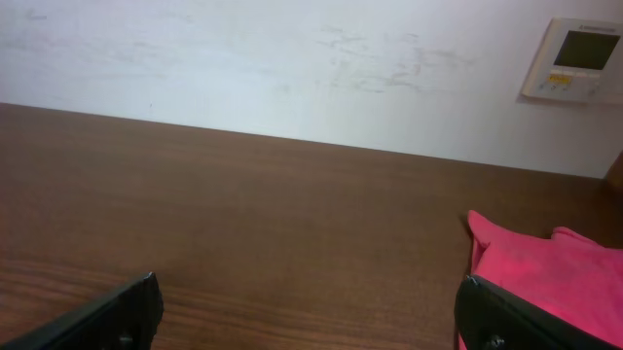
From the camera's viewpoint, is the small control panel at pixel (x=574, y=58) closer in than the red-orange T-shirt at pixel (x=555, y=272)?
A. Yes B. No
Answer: B. No
